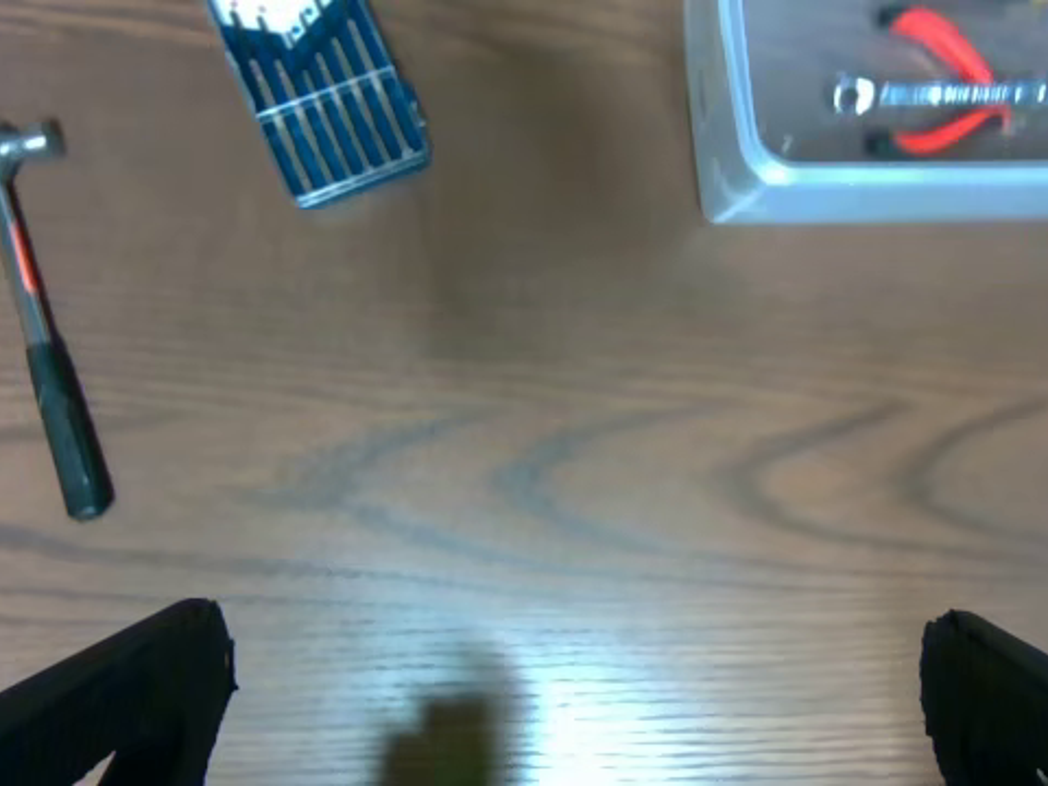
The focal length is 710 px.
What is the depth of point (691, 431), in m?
0.359
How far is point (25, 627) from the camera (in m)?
0.315
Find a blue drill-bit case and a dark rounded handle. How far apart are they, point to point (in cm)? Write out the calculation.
Blue drill-bit case: pixel (335, 101), depth ≈ 33.8 cm
Dark rounded handle: pixel (86, 487), depth ≈ 31.5 cm
Gap across the image ≈ 21.0 cm
Depth gap = 33.8 − 31.5 = 2.3 cm
Distance = √(gap across the image² + depth gap²) = √(21.0² + 2.3²) = 21.1 cm
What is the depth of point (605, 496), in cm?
35.1
